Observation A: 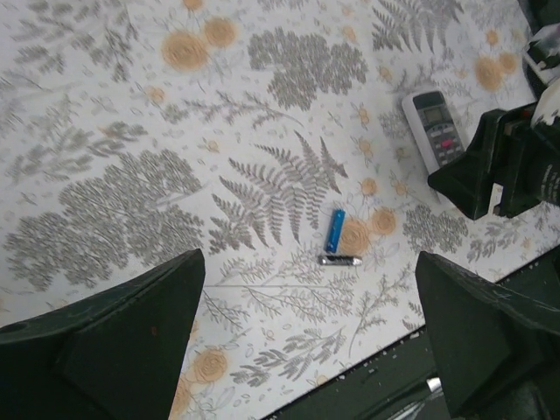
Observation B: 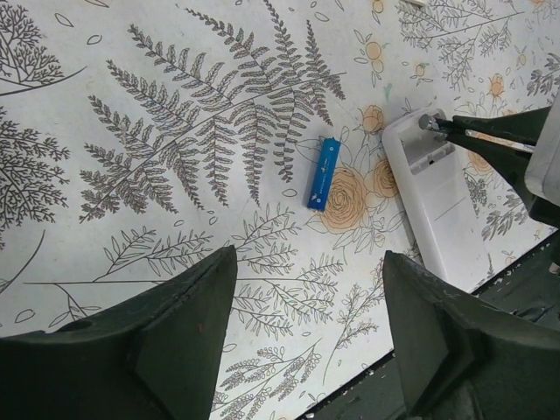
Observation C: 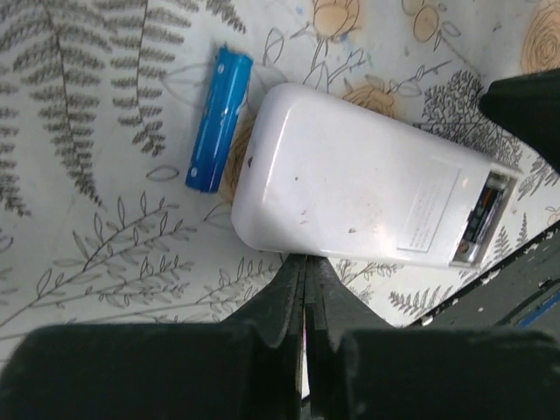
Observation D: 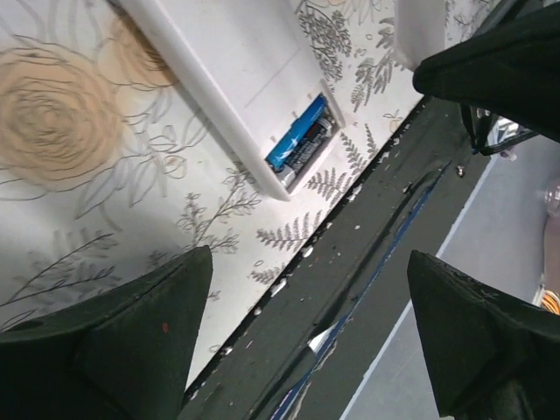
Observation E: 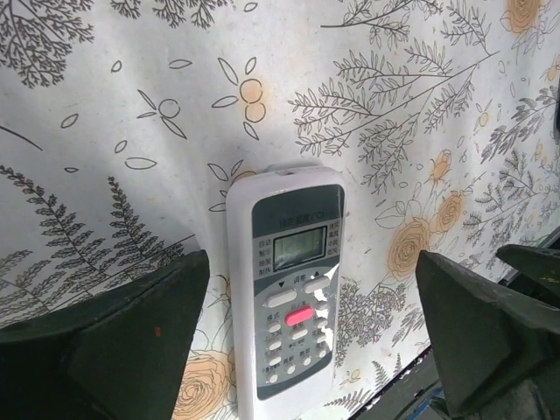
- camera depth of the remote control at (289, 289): 164 mm
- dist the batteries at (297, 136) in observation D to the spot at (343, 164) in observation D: 56 mm
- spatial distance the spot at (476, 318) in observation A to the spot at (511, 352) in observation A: 16 mm
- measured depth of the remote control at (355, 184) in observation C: 125 mm
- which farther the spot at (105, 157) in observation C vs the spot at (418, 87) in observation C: the spot at (418, 87) in observation C
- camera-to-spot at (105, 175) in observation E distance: 127 mm
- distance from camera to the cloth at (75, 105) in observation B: 168 mm
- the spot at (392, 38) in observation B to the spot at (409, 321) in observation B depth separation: 138 mm
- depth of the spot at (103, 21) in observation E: 114 mm
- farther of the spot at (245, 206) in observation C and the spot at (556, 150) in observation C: the spot at (556, 150) in observation C
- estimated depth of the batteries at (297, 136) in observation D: 165 mm
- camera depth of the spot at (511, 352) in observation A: 74 mm
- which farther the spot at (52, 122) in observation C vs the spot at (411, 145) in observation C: the spot at (411, 145) in observation C
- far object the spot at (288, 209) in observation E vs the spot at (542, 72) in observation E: the spot at (542, 72) in observation E
